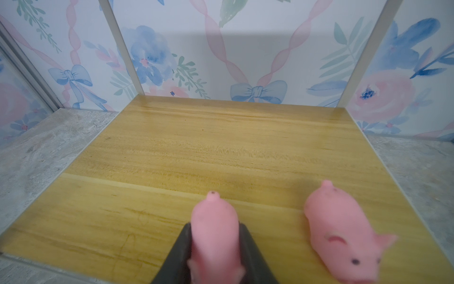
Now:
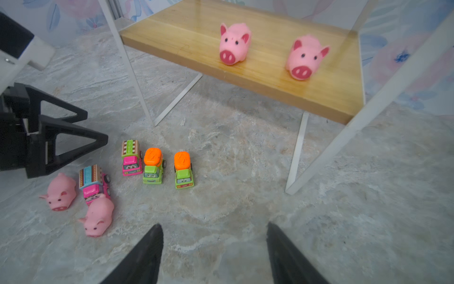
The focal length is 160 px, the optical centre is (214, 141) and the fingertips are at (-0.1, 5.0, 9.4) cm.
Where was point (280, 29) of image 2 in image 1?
[261, 132]
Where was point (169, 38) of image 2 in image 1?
[98, 224]
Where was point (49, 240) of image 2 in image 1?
out of view
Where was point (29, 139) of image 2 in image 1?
out of view
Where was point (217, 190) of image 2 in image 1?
out of view
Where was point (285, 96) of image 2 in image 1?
out of view
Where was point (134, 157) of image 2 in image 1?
out of view
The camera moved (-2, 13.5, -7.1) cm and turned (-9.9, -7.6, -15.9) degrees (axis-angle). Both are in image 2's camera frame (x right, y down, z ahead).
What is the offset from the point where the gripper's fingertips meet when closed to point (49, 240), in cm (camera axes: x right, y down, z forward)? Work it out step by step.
Match in image 1: out of view, so can't triangulate
Depth by eye ≈ 21.6 cm
Right of the camera ≈ -22.4 cm
Down from the camera ≈ 12.6 cm
From the fingertips = (right, down, depth) − fingertips = (-22.4, 12.6, 21.6) − (-0.1, 5.0, 9.4) = (-22.3, 7.6, 12.2) cm
Would the fingertips close on that exact spot? no
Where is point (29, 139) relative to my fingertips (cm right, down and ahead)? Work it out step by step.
Match in image 1: out of view, so can't triangulate
Depth by eye ≈ 17.7 cm
Right of the camera ≈ -20.6 cm
Down from the camera ≈ -0.3 cm
From the fingertips = (right, down, depth) − fingertips = (-20.6, -0.3, 17.7) − (-0.1, 5.0, 9.4) = (-20.5, -5.3, 8.3) cm
Would the fingertips close on that exact spot? no
